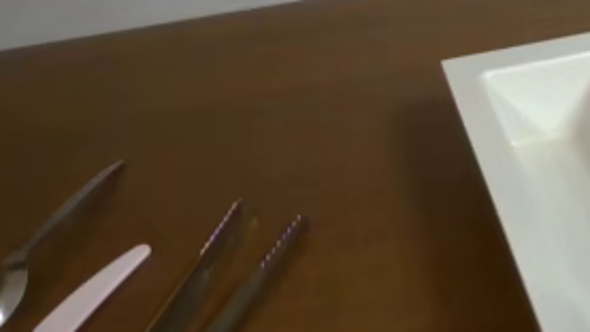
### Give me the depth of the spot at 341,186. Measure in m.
0.398 m

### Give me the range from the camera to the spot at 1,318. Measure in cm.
37.8 cm

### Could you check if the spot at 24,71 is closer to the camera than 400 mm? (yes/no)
no

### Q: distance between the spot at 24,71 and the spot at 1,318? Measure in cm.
31.1 cm

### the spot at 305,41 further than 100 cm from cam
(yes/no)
no

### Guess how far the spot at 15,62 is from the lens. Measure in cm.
64.7 cm

